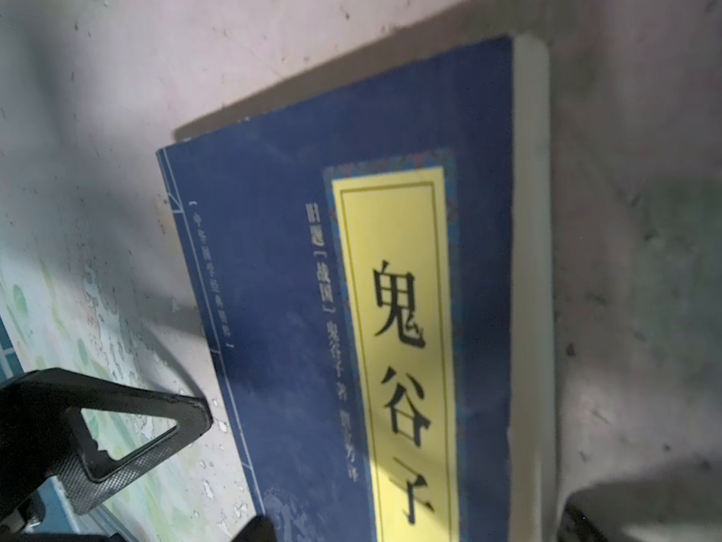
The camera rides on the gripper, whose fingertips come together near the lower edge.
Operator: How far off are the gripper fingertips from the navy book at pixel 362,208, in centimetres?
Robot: approximately 7.0 cm
